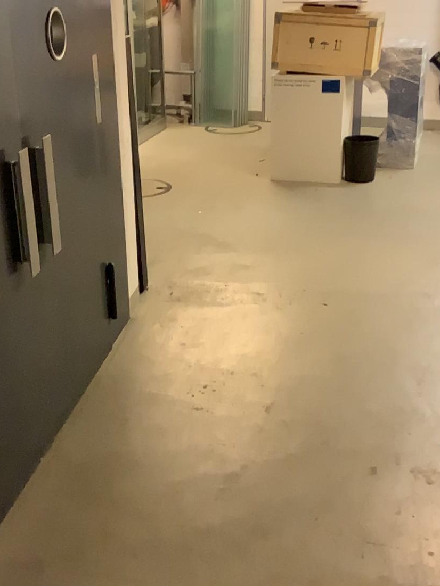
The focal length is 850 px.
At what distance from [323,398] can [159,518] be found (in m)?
1.07

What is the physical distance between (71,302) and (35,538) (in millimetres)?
1151

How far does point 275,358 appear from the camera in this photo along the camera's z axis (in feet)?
13.5

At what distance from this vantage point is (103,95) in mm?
3998

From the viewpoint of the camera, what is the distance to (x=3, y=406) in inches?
116

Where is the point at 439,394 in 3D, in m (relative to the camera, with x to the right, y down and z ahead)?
(0.97, 0.45, 3.76)

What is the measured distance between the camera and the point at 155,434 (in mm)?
3482

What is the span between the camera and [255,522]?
2.94 metres

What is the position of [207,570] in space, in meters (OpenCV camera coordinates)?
(-0.04, 0.89, 2.70)

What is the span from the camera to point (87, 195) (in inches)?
153

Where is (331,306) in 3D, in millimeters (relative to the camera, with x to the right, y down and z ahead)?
(614, 77, 4695)

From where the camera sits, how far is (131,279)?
4450 mm

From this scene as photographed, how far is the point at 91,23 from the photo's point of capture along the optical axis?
12.5ft

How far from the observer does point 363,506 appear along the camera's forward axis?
3003mm

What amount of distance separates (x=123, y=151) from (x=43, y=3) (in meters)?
1.16
